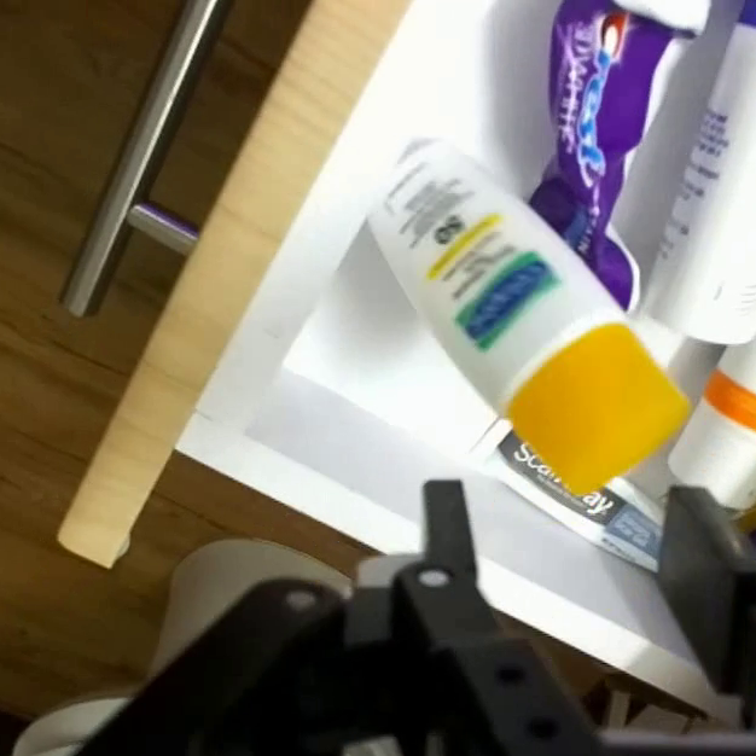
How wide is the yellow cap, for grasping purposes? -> 0.037 meters.
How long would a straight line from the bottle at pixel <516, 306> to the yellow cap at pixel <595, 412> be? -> 0.034 meters.
